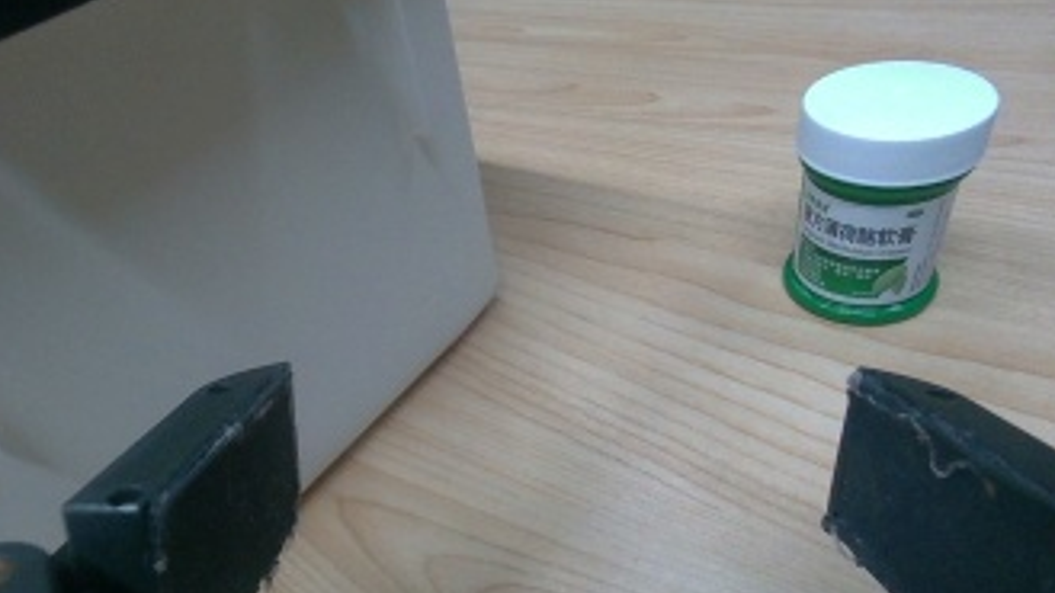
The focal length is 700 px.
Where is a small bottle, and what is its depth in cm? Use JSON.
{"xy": [896, 126], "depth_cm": 15.4}
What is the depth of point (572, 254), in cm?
23.2
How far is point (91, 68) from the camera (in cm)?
10.4
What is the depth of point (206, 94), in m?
0.120
